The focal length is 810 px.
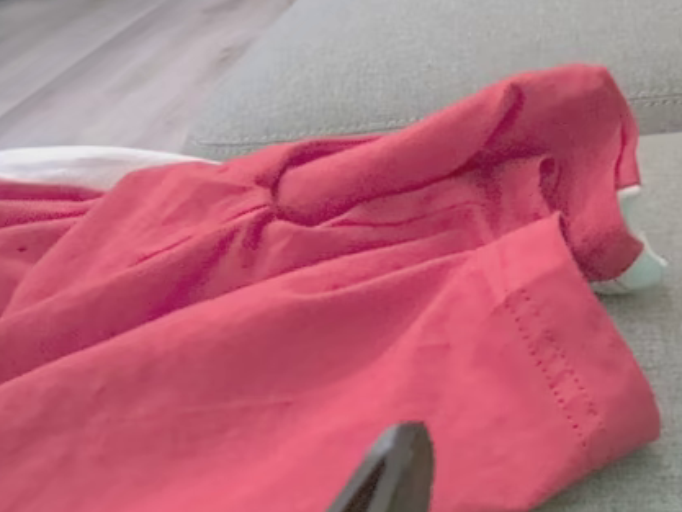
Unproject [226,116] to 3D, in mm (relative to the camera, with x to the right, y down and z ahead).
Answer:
(-71, -90, 599)

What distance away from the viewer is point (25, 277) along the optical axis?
0.863ft

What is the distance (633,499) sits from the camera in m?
0.158

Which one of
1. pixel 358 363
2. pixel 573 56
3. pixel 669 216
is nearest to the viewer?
pixel 358 363

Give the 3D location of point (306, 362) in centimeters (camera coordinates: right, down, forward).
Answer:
(-0.8, 2.5, 19.8)

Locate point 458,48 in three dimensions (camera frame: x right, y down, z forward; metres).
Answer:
(0.078, -0.137, 0.557)

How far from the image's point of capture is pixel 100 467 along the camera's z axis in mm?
193

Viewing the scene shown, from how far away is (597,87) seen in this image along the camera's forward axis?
21.6 cm

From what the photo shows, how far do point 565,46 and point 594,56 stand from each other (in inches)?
0.87

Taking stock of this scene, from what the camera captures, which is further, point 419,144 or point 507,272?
point 419,144

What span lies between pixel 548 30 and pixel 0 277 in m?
0.389

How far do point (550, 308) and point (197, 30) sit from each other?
2293 mm

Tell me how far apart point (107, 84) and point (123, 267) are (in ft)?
6.346

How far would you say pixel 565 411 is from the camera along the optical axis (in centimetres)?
16.3

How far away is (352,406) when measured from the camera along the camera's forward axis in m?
0.186

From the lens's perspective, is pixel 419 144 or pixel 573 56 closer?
pixel 419 144

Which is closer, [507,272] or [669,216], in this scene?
[507,272]

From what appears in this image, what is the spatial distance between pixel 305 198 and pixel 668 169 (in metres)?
0.145

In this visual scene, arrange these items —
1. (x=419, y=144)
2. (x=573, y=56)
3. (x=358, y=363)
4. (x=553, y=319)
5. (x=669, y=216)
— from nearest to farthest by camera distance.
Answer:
(x=553, y=319), (x=358, y=363), (x=419, y=144), (x=669, y=216), (x=573, y=56)

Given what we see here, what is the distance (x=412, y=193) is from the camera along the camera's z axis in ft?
0.772

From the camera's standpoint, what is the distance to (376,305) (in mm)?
202

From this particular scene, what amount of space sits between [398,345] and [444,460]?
0.035 m

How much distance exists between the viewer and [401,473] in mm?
97
